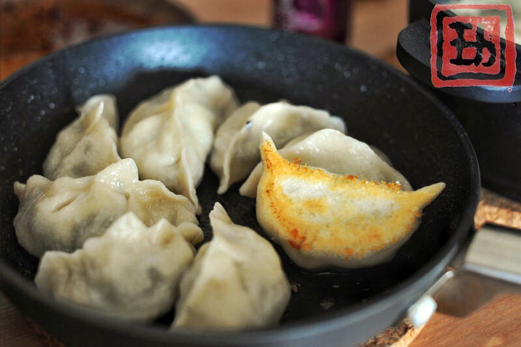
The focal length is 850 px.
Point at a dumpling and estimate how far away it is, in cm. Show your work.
Location: (92, 207)
Endpoints: (14, 218), (186, 198)
Size in pixels = √((186 − 14)² + (218 − 198)²) = 173 px
True size ≈ 8.2 cm
Distance from the camera = focal length × true size ÷ size in pixels = 850 × 8.2 ÷ 173 = 40.3 cm
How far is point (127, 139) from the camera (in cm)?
45.3
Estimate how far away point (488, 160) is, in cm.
45.6
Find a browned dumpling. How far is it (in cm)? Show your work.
Location: (335, 213)
Endpoints: (256, 197), (415, 229)
Size in pixels = √((415 − 256)² + (229 − 197)²) = 162 px
True size ≈ 7.6 cm
Distance from the camera = focal length × true size ÷ size in pixels = 850 × 7.6 ÷ 162 = 39.9 cm
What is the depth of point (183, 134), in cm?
45.0
